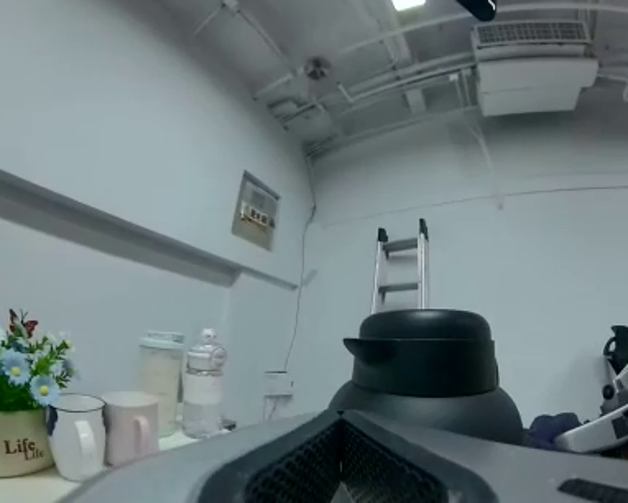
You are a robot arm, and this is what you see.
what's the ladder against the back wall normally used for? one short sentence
It's used for climbing up to reach high places.

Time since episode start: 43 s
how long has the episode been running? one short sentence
The episode has been running for 43 s.

Answer this for the image: the spot at [558, 270] closer to the camera than the kettle at [429, 364]? Return JSON.
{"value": false}

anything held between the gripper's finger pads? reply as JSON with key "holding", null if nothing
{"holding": null}

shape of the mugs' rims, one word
Round

